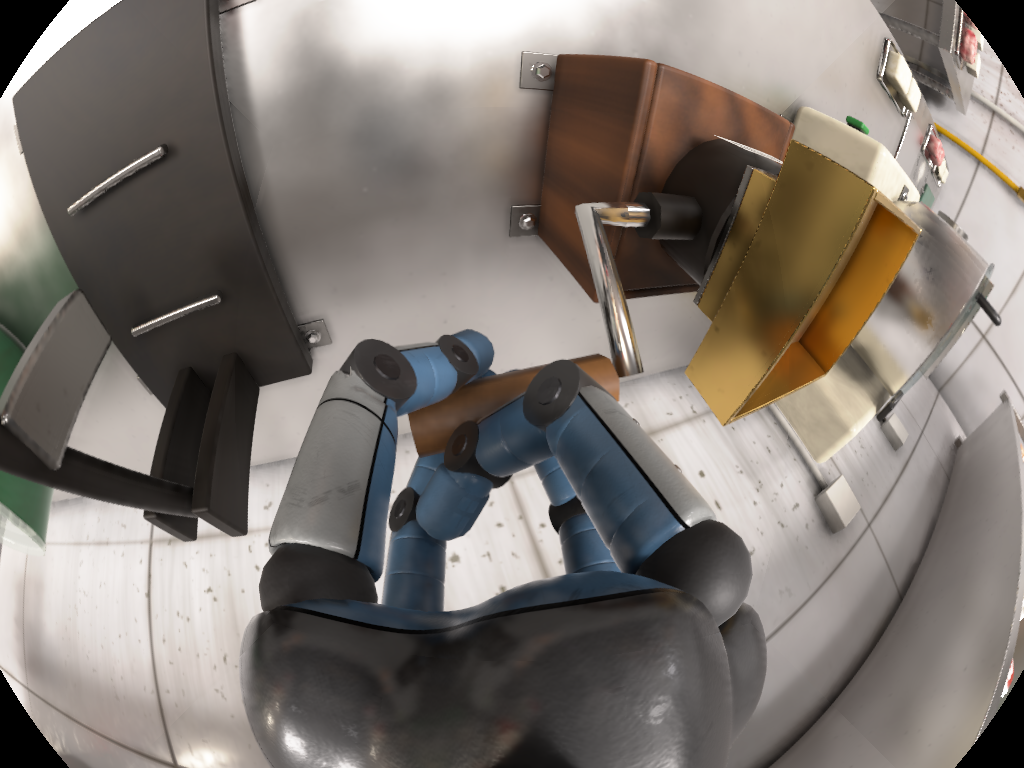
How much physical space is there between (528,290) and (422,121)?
179mm

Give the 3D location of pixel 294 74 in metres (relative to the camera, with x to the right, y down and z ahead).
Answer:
(-0.128, -0.183, 0.122)

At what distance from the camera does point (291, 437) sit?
14.14 inches

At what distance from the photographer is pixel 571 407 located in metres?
0.074

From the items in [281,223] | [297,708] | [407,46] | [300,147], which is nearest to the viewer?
[297,708]

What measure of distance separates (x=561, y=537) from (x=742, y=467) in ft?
1.467

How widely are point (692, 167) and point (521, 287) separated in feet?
0.636

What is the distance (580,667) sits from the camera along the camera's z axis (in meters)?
0.022

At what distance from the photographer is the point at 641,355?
1.531ft

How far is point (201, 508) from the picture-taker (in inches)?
5.76

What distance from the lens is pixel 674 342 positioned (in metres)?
0.470

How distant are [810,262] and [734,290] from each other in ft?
0.126

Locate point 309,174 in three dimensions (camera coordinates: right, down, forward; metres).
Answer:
(-0.133, -0.137, 0.177)

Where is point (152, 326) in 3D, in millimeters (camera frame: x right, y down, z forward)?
(-275, -44, 167)

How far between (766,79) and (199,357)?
0.579 meters

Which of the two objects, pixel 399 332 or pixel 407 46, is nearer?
pixel 407 46

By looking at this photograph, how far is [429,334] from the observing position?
1.053ft

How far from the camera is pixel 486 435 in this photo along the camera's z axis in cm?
9.2

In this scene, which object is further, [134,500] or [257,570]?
[257,570]

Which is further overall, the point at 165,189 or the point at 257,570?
the point at 257,570

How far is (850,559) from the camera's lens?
0.313 meters

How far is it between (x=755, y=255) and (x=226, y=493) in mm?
314

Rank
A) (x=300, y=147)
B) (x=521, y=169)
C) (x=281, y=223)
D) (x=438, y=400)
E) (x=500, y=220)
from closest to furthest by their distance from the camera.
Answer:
1. (x=438, y=400)
2. (x=300, y=147)
3. (x=281, y=223)
4. (x=521, y=169)
5. (x=500, y=220)
